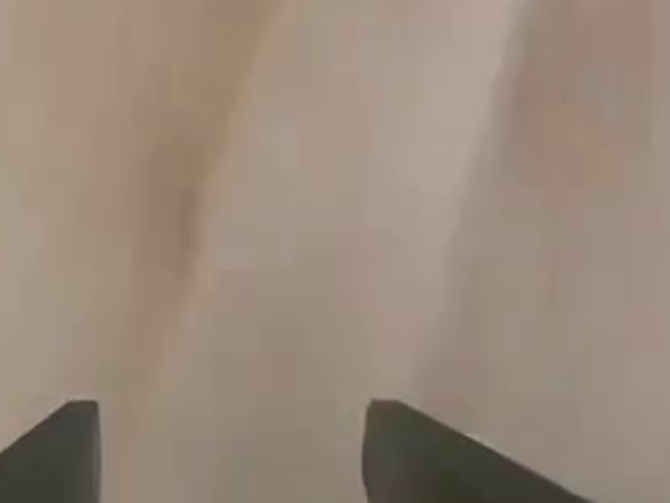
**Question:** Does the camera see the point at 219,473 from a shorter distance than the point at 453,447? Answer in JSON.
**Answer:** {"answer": false}

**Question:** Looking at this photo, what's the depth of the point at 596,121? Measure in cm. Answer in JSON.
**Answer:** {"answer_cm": 16}

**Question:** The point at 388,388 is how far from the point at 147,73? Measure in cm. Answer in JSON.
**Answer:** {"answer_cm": 7}

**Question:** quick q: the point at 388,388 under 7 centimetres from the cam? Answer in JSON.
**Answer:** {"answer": false}

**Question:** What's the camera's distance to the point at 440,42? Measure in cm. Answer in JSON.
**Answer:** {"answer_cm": 16}

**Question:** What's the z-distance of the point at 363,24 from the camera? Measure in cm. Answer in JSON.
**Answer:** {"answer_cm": 16}

